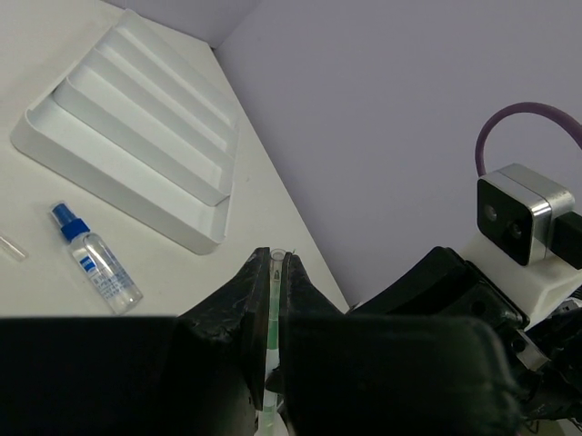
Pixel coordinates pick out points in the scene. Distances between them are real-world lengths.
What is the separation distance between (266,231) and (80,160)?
349 mm

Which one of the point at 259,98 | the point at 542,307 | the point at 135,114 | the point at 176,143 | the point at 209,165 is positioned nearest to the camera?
the point at 542,307

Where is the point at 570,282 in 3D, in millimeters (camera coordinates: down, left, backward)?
(31, -139, -175)

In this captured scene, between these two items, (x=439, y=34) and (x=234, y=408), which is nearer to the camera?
(x=234, y=408)

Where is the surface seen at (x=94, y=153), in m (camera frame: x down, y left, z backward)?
(-0.084, 0.245, -0.441)

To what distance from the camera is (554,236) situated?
0.173 m

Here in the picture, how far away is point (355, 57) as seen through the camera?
0.727 m

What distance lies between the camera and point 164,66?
0.650 meters

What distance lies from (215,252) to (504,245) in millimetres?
413

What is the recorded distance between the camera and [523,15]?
23.21 inches

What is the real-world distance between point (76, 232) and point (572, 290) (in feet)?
1.322

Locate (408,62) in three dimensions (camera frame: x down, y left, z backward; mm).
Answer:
(-306, -227, -683)

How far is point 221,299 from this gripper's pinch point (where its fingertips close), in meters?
0.058

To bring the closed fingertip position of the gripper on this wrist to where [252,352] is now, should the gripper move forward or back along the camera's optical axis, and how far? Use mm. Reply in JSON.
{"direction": "back", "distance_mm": 70}

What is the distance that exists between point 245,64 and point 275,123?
6.28 inches

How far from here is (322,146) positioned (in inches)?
31.19

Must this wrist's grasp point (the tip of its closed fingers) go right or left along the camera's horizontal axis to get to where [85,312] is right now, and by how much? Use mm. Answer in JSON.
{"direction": "left", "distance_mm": 198}

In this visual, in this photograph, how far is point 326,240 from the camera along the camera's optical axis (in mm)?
825

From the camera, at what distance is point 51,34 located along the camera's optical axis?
480 mm

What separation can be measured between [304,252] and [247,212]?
0.160 m

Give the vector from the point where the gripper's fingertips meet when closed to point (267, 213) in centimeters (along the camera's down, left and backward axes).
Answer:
(-3.2, 3.9, -54.6)

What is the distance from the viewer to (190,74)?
2.206 feet

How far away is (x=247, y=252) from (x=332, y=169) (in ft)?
1.000

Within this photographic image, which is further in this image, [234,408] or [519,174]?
[519,174]

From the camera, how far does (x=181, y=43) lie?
742mm

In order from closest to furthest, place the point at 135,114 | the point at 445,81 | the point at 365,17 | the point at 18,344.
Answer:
the point at 18,344, the point at 135,114, the point at 445,81, the point at 365,17

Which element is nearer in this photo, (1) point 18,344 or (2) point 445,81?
(1) point 18,344
